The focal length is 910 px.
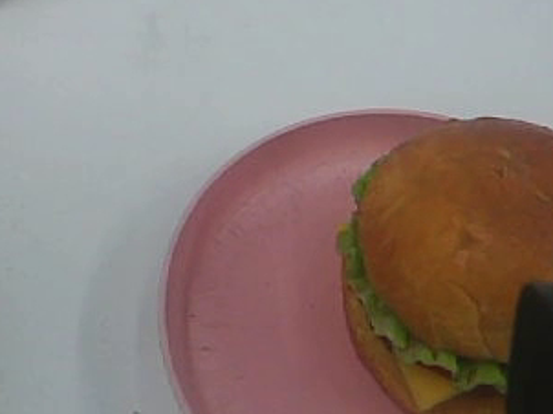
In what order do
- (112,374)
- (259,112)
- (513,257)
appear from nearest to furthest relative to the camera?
(513,257)
(112,374)
(259,112)

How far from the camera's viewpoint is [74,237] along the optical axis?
1.406 feet

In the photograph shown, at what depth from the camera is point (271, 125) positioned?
0.472 metres

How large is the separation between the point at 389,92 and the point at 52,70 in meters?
0.184

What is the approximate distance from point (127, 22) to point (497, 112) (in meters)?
0.212

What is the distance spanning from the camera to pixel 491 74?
499 mm

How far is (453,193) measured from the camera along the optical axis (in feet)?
1.073

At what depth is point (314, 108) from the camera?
0.480 metres

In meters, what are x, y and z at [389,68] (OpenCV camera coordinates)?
(0.062, -0.076, 0.500)

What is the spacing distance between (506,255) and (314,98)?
194mm

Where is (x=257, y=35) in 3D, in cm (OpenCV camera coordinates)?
(-1.1, -9.7, 51.3)

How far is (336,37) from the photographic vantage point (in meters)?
0.514

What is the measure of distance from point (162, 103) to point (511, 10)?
214 mm

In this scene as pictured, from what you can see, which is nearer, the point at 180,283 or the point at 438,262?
the point at 438,262

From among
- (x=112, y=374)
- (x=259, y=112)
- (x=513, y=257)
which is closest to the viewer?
(x=513, y=257)

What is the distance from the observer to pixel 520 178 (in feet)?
1.072

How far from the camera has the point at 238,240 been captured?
419 millimetres

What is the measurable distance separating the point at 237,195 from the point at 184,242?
0.039 metres

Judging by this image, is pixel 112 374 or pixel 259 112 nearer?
pixel 112 374

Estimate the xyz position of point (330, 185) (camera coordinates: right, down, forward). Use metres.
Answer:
(0.026, -0.010, 0.440)

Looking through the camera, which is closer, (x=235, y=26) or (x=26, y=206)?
(x=26, y=206)

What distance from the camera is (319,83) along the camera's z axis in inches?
19.37

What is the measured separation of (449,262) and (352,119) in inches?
5.43
